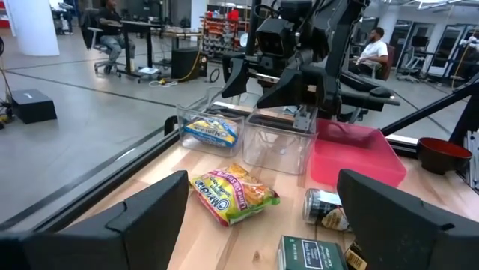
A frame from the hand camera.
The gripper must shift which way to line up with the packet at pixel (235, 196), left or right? left
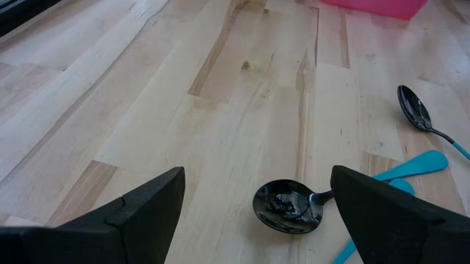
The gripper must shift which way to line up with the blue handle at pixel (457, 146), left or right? right
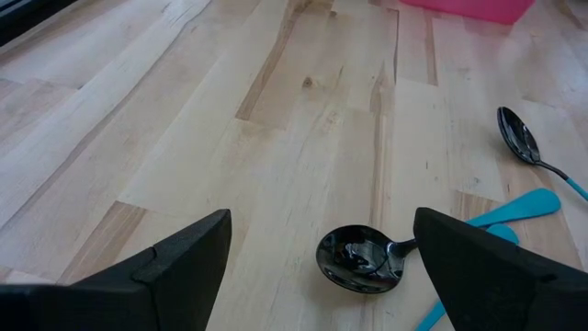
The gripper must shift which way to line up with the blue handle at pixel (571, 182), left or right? right
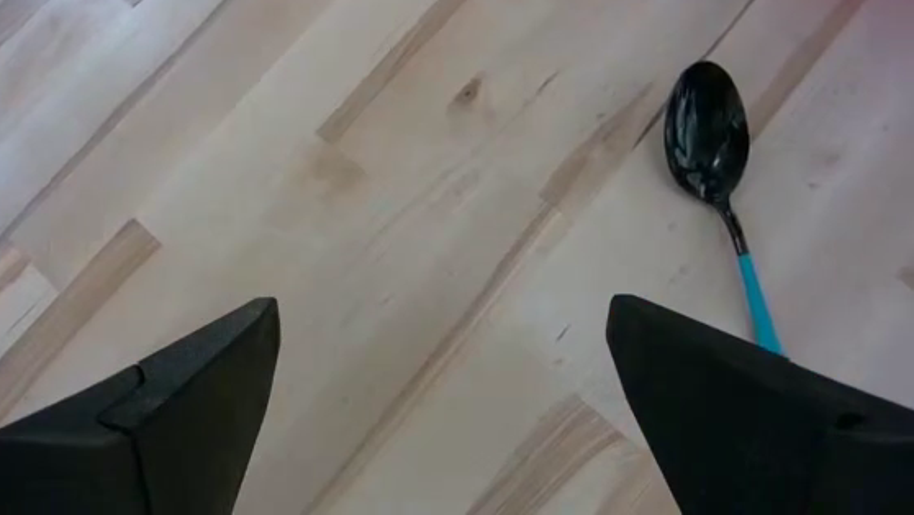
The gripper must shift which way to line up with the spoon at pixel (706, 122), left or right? right
